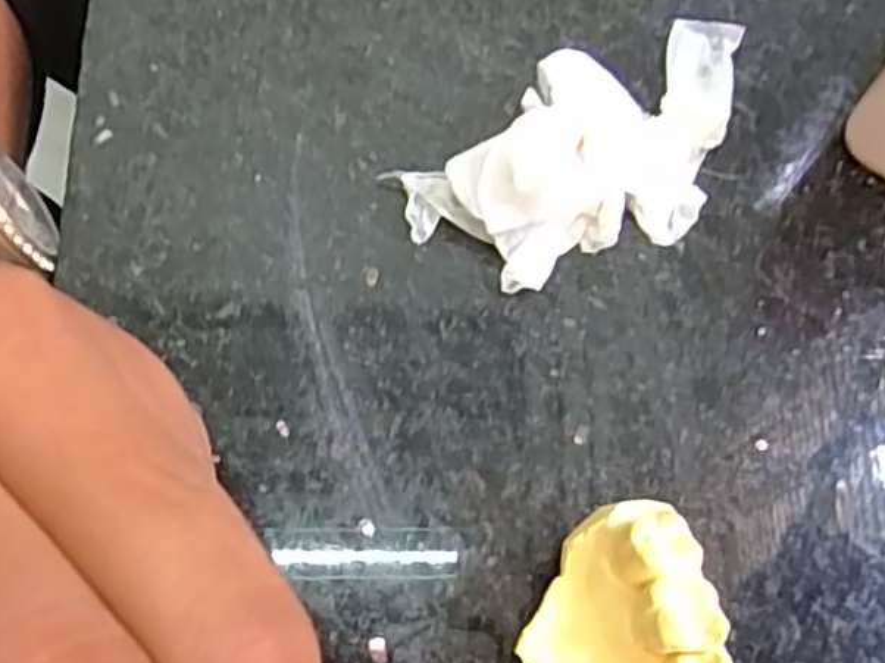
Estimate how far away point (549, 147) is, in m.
0.158
